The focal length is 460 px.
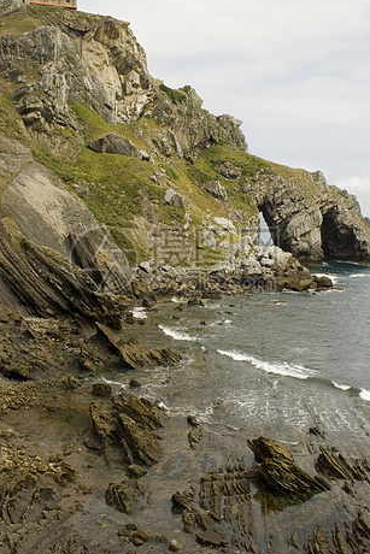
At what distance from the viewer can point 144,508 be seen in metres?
17.8

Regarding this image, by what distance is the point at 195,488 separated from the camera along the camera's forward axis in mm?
19272

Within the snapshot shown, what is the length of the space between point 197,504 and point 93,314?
894 inches

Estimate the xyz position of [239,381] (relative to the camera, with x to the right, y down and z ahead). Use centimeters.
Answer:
(356, 685, 3074)

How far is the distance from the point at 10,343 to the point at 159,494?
52.5ft

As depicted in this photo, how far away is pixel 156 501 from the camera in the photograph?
60.0 ft

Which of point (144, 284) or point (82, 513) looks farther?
point (144, 284)

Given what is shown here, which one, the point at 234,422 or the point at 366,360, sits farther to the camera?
the point at 366,360

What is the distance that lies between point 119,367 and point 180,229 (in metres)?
35.1

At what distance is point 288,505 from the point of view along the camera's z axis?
18523mm

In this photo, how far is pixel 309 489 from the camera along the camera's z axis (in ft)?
63.0

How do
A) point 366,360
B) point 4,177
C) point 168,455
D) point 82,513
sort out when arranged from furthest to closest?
point 4,177 > point 366,360 > point 168,455 > point 82,513

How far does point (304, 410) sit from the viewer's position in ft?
87.6

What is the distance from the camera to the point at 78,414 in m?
24.7

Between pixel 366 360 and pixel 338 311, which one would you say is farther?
pixel 338 311

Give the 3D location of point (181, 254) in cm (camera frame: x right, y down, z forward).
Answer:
(-50, -303, 6212)

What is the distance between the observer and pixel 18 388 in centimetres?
2663

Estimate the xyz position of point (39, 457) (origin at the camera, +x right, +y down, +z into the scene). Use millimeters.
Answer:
(-6253, 7708, 19906)

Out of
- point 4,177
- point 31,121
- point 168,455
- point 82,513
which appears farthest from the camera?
point 31,121

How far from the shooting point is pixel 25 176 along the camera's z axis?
51450 mm

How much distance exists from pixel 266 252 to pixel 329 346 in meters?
35.0

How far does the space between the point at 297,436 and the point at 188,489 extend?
722 centimetres

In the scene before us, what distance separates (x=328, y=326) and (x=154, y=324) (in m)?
17.0
